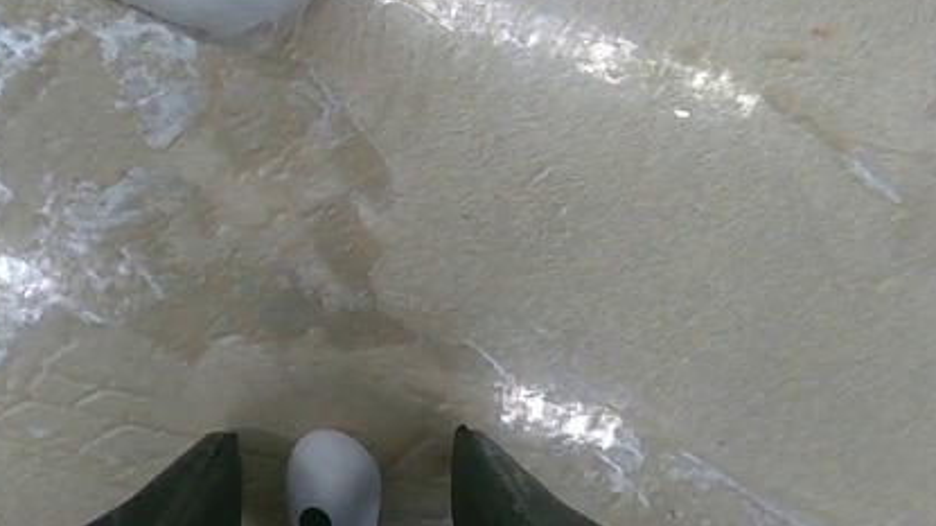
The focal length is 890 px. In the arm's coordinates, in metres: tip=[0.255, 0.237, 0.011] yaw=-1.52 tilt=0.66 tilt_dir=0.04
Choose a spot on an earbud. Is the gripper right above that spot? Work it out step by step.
Earbud: pixel (332, 497)
Spot straight below the gripper: (341, 449)
Gap right in the image: about -0.001 m
Gap up in the image: about -0.005 m
Image right, in the arm's axes = (cos(yaw), sin(yaw)) = (cos(-1.52), sin(-1.52)) = (0.051, -0.999)
Image up, in the arm's axes = (-sin(yaw), cos(yaw)) = (0.999, 0.051)
Move = gap right * image right + gap up * image up = -0.001 * (0.051, -0.999) + (-0.005) * (0.999, 0.051) = (-0.005, 0.001) m
New position = tip + move = (0.255, 0.237) + (-0.005, 0.001) = (0.250, 0.238) m
Distance to move = sqrt((-0.005)^2 + 0.001^2) = 0.005 m
Lined up (within 0.02 m)? 0.005 < 0.02, so yes
